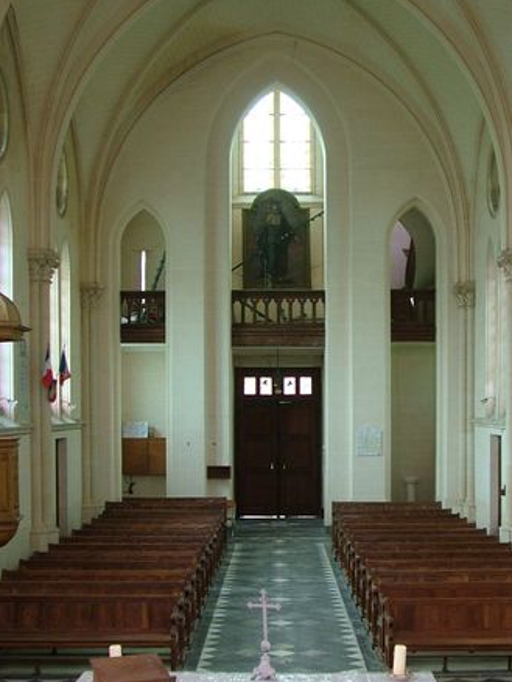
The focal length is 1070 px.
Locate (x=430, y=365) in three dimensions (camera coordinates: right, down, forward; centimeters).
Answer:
(471, 65, 2872)

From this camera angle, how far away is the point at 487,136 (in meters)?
23.7

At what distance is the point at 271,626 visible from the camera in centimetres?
1504

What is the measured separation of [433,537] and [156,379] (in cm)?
1224

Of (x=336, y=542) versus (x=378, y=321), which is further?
(x=378, y=321)

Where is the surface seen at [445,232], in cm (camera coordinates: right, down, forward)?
(468, -267, 2631)

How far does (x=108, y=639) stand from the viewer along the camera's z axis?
1188 centimetres

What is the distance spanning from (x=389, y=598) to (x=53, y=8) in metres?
12.3

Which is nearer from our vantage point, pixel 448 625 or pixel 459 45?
pixel 448 625

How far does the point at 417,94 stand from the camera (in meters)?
25.5

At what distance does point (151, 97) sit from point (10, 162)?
8301 millimetres

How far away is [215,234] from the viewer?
88.5 ft

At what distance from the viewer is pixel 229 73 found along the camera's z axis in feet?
87.7

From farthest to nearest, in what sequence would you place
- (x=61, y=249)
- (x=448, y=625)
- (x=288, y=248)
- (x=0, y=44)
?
(x=288, y=248) → (x=61, y=249) → (x=0, y=44) → (x=448, y=625)

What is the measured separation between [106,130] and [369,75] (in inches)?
259

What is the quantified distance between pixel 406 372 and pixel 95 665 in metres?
23.7

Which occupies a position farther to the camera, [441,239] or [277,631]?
[441,239]

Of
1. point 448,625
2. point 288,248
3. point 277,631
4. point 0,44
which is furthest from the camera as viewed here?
point 288,248

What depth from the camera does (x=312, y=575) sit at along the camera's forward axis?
776 inches

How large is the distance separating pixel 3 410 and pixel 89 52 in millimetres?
6884

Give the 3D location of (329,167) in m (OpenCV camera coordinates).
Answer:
(1.84, -4.36, 26.94)

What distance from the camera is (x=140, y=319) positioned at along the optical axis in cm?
2730

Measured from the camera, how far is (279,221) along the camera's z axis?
28.8 meters
